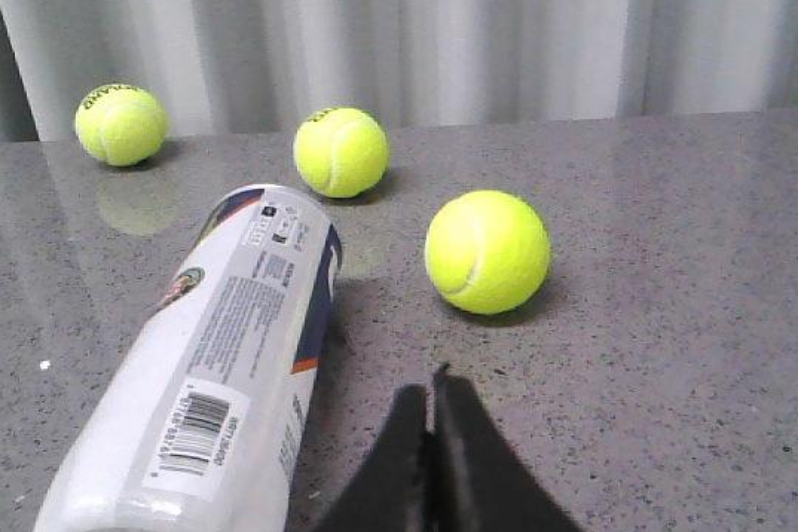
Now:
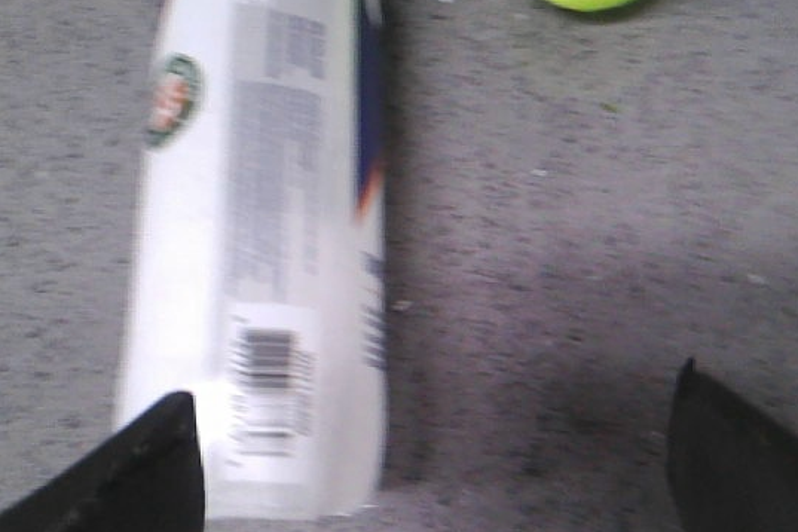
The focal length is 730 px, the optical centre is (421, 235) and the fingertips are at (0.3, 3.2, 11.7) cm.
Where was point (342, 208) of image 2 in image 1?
[284, 357]
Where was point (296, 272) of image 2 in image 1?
[240, 372]
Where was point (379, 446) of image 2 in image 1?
[275, 528]
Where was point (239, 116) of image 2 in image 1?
[224, 290]
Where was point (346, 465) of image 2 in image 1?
[246, 518]
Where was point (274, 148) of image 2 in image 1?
[242, 307]
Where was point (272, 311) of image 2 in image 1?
[216, 387]
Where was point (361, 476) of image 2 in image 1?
out of view
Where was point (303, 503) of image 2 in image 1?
[202, 519]
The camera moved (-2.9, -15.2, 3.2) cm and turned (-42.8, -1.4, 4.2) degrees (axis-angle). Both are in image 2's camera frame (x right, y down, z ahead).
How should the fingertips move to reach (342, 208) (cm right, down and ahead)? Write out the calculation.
Same point in image 1: (284, 357)
Lens distortion: small
Without the rotation = (284, 357) rotated by (42.8, 1.4, -4.2) degrees = (269, -231)
Parallax in y = -231 - 208 = -439 px
Pixels from centre = -231 - 235 = -466 px
Depth = (focal length · move down - pixels from centre · move ahead) / parallax = (730 · (-15.2) - (-466) · 3.2) / (-439) = (-11096 - (-1491.2)) / (-439) = -9604.8 / (-439) = 21.9 cm
Right of the camera = (x - centre x) · depth / focal length = (342 - 421) · 21.9 / 730 = -2.4 cm
Down from the camera = (y - centre y) · depth / focal length = (208 - 235) · 21.9 / 730 = -0.8 cm
From the fingertips = (right, down, depth) - fingertips = (-2.4, -0.8, 21.9) - (0.3, 3.2, 11.7) = (-2.7, -4.0, 10.2) cm
Between the fingers? no
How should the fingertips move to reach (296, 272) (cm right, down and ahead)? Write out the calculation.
Same point in image 1: (240, 372)
Lens distortion: small
Without the rotation = (240, 372) rotated by (42.8, 1.4, -4.2) degrees = (223, -207)
Parallax in y = -207 - 272 = -479 px
Pixels from centre = -207 - 235 = -442 px
Depth = (focal length · move down - pixels from centre · move ahead) / parallax = (730 · (-15.2) - (-442) · 3.2) / (-479) = (-11096 - (-1414.4)) / (-479) = -9681.6 / (-479) = 20.2 cm
Right of the camera = (x - centre x) · depth / focal length = (296 - 421) · 20.2 / 730 = -3.5 cm
Down from the camera = (y - centre y) · depth / focal length = (272 - 235) · 20.2 / 730 = 1.0 cm
From the fingertips = (right, down, depth) - fingertips = (-3.5, 1.0, 20.2) - (0.3, 3.2, 11.7) = (-3.8, -2.2, 8.5) cm
Between the fingers? no
